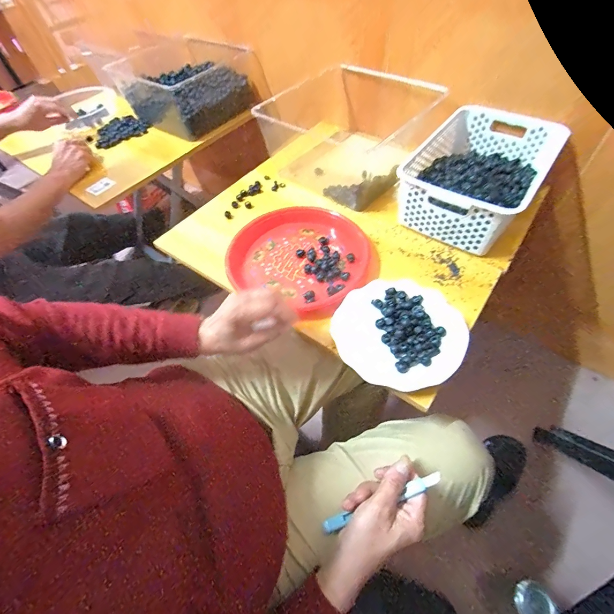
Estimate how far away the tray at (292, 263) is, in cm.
58.9
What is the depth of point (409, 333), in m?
0.469
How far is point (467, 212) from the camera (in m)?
0.567
